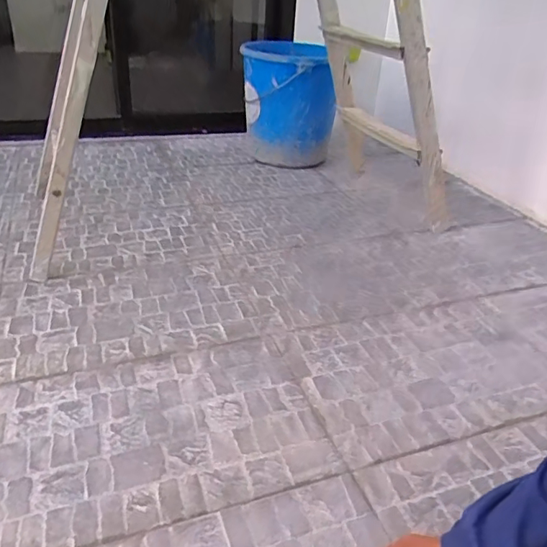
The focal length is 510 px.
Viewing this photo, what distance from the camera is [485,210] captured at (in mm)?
1446

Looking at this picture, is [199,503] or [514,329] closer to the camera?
[199,503]

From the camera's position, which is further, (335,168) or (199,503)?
(335,168)

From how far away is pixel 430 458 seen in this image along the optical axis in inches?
27.24

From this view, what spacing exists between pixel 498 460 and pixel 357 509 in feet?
0.730

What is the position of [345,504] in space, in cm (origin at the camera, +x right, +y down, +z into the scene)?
(8.7, 28.2, 62.1)

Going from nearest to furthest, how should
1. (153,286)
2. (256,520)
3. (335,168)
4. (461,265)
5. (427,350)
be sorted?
(256,520), (427,350), (153,286), (461,265), (335,168)

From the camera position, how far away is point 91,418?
0.714m

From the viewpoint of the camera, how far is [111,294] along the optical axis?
971 millimetres

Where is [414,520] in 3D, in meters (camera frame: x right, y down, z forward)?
(0.170, 0.296, 0.611)

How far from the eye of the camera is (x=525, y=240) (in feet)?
4.458

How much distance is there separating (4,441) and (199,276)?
0.487 m

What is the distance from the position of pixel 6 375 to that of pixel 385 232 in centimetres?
90.6

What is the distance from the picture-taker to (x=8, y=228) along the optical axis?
1.179 meters

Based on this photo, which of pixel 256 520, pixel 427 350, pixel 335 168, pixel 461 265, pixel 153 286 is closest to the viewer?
pixel 256 520

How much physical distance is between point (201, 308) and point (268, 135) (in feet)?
2.640

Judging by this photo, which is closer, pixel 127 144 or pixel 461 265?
pixel 461 265

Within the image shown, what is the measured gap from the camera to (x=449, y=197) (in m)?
1.483

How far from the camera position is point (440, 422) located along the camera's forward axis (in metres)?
0.748

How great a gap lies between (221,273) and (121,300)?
0.697ft

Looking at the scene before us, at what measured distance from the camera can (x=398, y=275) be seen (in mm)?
1103

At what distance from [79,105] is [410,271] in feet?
2.426

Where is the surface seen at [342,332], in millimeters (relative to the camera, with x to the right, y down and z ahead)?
(124, 107, 917)
